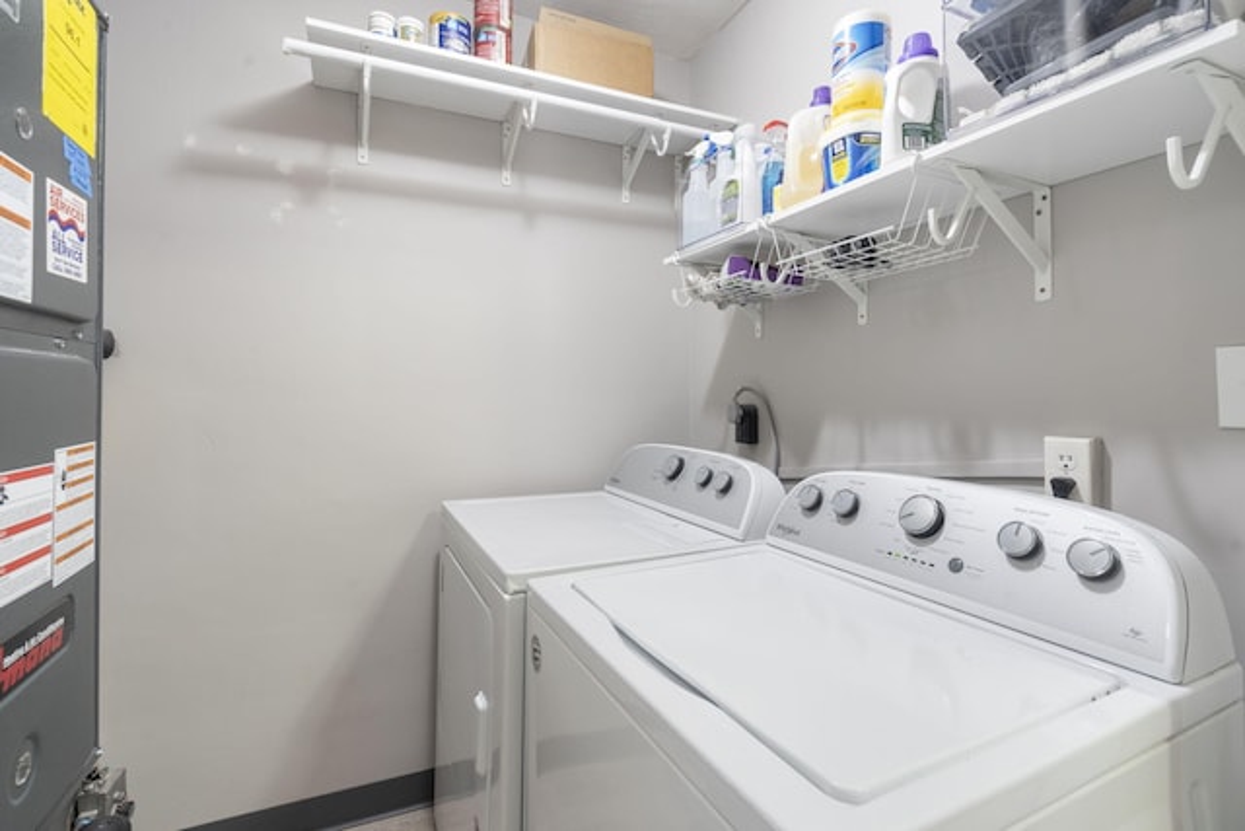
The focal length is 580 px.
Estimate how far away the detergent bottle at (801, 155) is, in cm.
133.4
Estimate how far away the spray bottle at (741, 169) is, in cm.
150.3
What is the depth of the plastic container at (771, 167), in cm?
148.6
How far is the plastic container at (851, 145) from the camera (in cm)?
114.7
